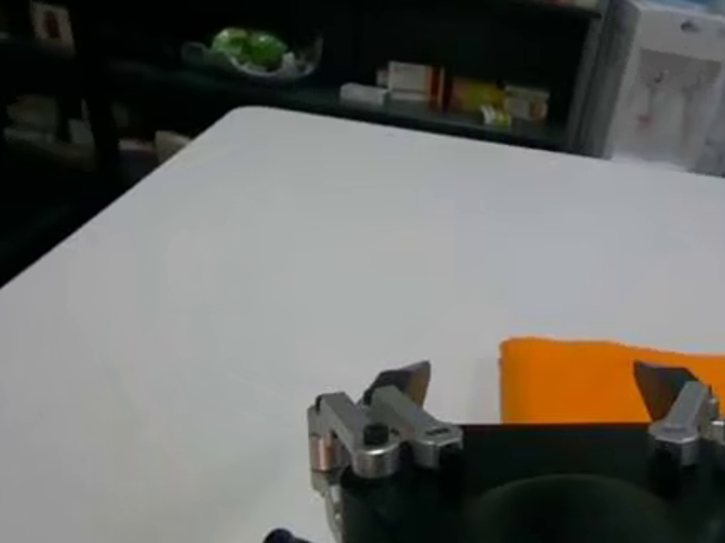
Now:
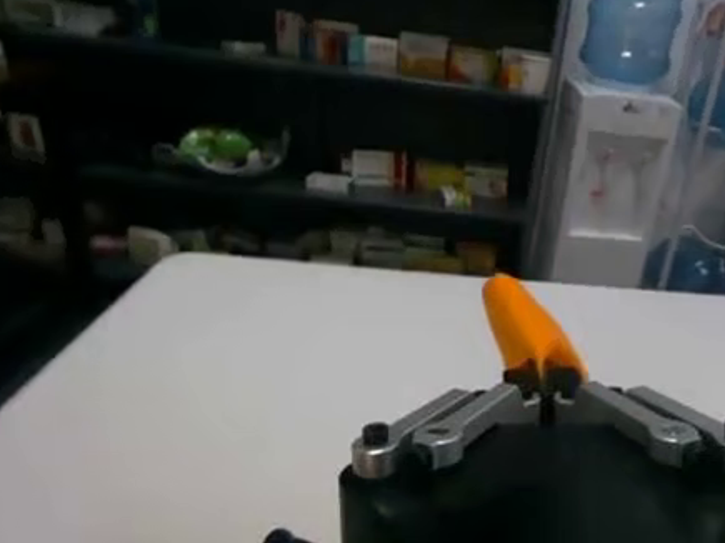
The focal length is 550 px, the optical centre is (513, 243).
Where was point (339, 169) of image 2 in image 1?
[374, 81]
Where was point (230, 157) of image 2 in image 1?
[263, 60]
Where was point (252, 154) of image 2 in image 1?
[287, 56]
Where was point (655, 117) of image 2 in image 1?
[714, 37]
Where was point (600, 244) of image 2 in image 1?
hidden
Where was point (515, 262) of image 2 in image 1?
hidden
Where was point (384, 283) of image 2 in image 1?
[468, 151]
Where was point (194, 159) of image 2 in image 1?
[225, 59]
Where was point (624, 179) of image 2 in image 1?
[674, 104]
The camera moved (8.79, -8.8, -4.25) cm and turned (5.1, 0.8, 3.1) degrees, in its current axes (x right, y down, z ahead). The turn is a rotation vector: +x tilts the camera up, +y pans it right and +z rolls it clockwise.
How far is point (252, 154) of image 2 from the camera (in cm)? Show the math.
Match in image 1: (287, 56)
Lens distortion: small
With the camera's turn undone = (287, 56) rotated by (-5.1, -0.8, -3.1) degrees = (275, 121)
Disparity in y = 121 - 154 = -33 px
Pixels from centre = 121 - 243 = -122 px
Depth = (focal length * move down - pixels from centre * move ahead) / disparity = (550 * (-8.8) - (-122) * (-4.25)) / (-33) = (-4840 - 518.5) / (-33) = -5358.5 / (-33) = 162.4 cm
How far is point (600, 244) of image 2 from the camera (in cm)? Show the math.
Match in image 1: hidden, so can't triangulate
Estimated depth ~ 170.6 cm
